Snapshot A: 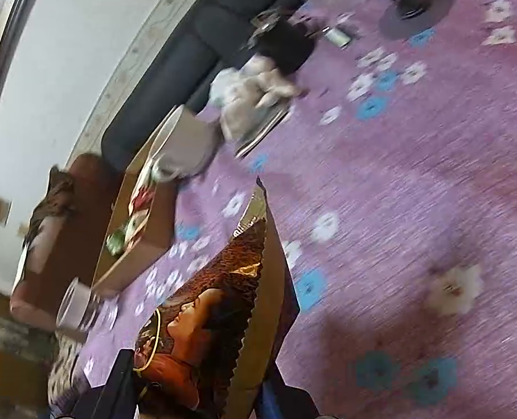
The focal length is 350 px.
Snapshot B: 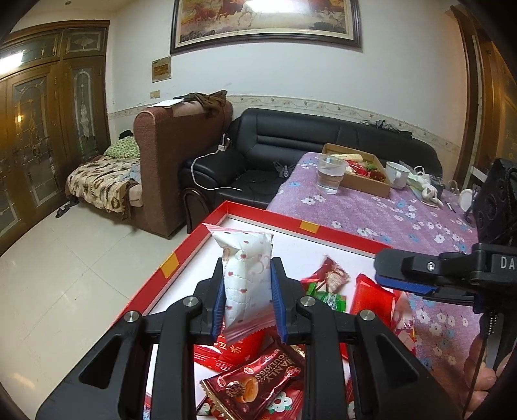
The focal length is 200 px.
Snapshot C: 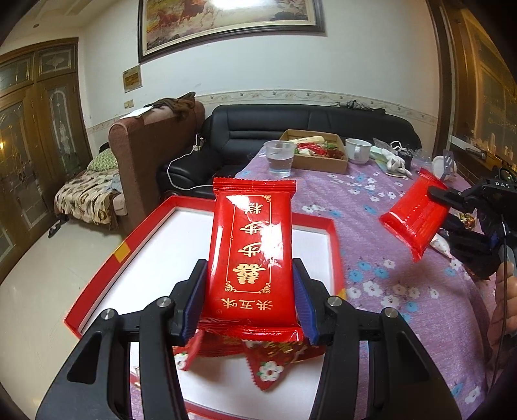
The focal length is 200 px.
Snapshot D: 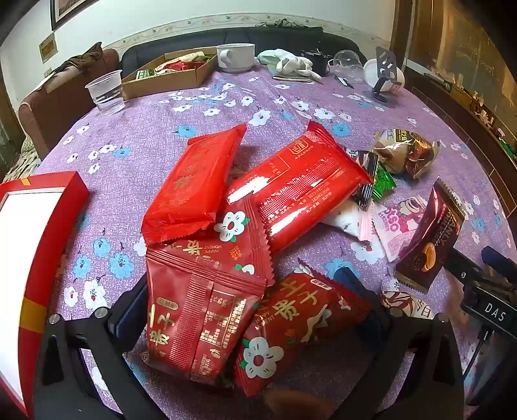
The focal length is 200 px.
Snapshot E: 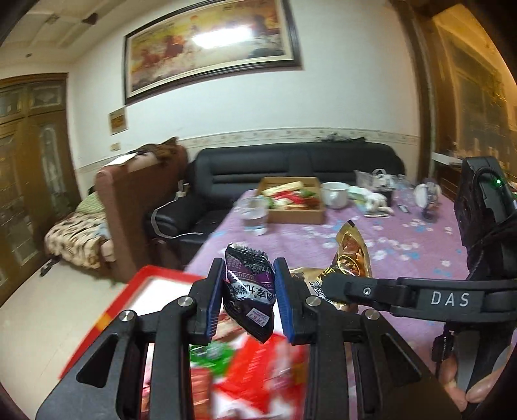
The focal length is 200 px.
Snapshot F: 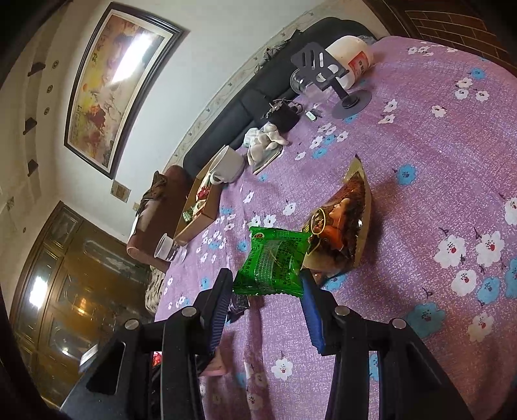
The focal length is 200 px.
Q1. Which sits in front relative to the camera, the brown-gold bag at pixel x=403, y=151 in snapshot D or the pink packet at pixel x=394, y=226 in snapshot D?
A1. The pink packet.

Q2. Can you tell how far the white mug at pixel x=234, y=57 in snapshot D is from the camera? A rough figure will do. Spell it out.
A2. Thirty-two centimetres.

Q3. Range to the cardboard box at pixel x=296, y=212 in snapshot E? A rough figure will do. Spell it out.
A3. Forty-nine centimetres.

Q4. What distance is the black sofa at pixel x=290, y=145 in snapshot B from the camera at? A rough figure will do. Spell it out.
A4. One hundred forty-four centimetres.

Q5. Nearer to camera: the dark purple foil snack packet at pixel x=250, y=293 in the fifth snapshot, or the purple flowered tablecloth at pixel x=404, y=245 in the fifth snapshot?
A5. The dark purple foil snack packet.

